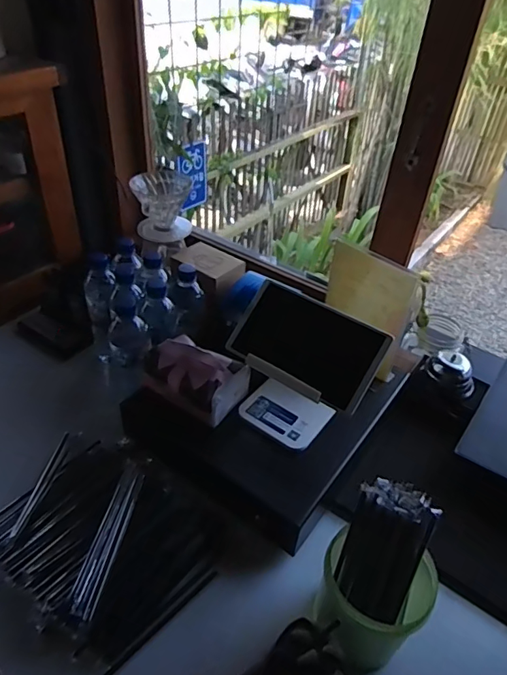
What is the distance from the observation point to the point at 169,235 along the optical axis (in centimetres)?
94.4

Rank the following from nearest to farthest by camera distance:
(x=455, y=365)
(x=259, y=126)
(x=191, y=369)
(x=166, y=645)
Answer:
1. (x=166, y=645)
2. (x=191, y=369)
3. (x=455, y=365)
4. (x=259, y=126)

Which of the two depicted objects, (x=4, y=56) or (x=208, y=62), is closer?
(x=4, y=56)

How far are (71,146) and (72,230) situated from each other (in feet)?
0.59

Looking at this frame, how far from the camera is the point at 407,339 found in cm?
102.1

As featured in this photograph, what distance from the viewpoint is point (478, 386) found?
0.86m

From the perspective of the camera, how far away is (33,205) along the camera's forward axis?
99.5 cm

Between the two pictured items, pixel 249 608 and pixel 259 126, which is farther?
pixel 259 126

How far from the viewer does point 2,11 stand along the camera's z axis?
0.86 m

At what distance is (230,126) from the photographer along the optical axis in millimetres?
2433

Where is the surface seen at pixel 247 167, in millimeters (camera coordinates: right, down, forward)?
(-34, -927, 2621)

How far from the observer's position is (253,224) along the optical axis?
2.89 metres

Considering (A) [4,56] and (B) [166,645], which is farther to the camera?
(A) [4,56]

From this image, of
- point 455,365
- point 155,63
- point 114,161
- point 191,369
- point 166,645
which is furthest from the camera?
point 155,63

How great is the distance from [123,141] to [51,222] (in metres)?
0.25

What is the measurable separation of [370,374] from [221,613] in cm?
35.7

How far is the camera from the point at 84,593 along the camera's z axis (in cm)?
56.3

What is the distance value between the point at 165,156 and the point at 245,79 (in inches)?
58.77

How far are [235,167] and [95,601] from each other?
7.604ft

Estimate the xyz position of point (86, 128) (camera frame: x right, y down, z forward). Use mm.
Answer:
(-362, -453, 1044)

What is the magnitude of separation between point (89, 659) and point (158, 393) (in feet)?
1.11

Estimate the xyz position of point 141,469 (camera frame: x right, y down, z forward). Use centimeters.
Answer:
(-16.5, 19.4, 70.8)

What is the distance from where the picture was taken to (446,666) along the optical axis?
0.63 m
